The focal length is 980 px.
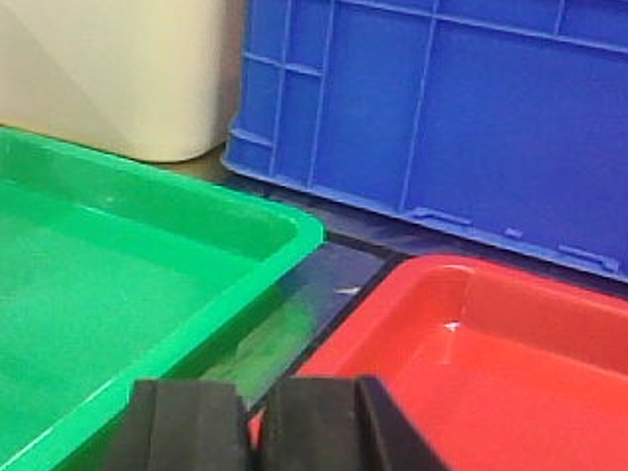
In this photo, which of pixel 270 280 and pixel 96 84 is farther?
pixel 96 84

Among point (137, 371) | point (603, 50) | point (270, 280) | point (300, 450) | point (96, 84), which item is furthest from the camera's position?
point (96, 84)

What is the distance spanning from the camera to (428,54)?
57.1cm

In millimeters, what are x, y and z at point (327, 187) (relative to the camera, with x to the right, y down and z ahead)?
(9, -31, 631)

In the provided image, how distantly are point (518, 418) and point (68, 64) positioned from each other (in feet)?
1.263

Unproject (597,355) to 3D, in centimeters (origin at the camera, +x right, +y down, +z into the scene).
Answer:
(13.4, 5.6, 47.7)

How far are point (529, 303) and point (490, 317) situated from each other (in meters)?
0.021

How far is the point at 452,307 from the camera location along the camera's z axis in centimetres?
49.6

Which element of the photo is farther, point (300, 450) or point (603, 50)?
point (603, 50)

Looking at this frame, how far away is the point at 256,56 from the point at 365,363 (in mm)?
267

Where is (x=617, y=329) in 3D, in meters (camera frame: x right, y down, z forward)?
(0.142, 0.044, 0.473)

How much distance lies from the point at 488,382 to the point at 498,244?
0.494 ft

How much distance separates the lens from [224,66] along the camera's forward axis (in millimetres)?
655

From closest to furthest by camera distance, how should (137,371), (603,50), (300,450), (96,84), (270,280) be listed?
(300,450) → (137,371) → (270,280) → (603,50) → (96,84)

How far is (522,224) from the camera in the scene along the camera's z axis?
1.921 feet

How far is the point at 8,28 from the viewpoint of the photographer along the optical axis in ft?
2.149

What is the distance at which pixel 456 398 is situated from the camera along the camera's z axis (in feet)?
1.453

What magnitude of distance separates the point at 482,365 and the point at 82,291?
0.652 feet

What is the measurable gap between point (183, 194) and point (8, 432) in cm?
20.8

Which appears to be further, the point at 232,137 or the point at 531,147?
the point at 232,137

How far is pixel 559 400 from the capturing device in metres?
0.451

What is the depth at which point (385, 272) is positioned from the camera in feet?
1.821

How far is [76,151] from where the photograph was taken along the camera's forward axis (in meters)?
0.590
